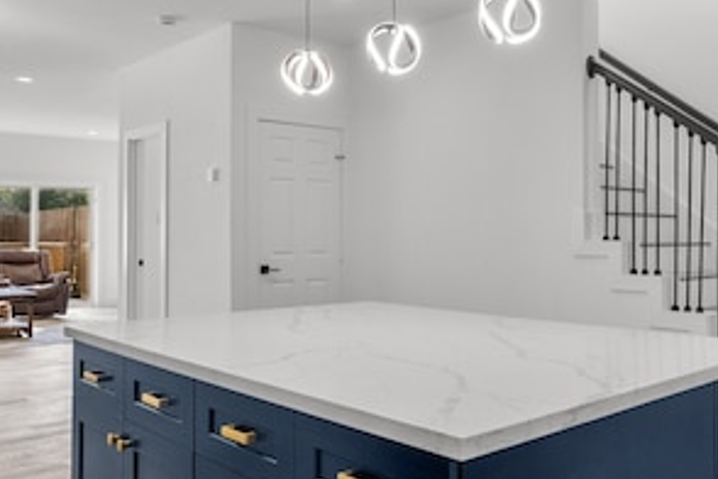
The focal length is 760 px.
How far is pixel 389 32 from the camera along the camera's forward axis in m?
2.69

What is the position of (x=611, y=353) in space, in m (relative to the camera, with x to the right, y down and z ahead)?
(0.62, 0.28, 1.78)

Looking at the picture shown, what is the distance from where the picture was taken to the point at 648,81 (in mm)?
4792

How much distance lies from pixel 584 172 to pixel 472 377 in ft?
9.88

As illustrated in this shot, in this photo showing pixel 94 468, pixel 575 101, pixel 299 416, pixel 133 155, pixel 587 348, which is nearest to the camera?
pixel 299 416

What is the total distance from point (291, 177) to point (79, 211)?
7.84 m

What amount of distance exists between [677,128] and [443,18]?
1.75 metres

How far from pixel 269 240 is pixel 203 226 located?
49cm

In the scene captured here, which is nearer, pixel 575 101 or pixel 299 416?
pixel 299 416

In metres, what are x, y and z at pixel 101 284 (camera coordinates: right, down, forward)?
(-3.90, 0.71, 12.29)

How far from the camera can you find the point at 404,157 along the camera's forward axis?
18.2 ft

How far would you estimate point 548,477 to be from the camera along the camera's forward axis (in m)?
1.31

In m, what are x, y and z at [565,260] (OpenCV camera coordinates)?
(1.23, 0.13, 4.38)

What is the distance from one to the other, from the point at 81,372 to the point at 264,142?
10.6ft

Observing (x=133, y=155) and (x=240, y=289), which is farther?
(x=133, y=155)

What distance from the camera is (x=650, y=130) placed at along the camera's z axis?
5.04m

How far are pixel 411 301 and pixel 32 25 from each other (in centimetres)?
329

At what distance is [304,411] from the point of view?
4.85ft

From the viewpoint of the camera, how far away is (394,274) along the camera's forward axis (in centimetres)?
563

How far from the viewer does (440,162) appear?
5248 mm

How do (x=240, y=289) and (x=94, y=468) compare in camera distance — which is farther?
(x=240, y=289)

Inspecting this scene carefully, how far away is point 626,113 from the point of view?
5017 mm

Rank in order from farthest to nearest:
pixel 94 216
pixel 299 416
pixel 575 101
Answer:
pixel 94 216 > pixel 575 101 > pixel 299 416
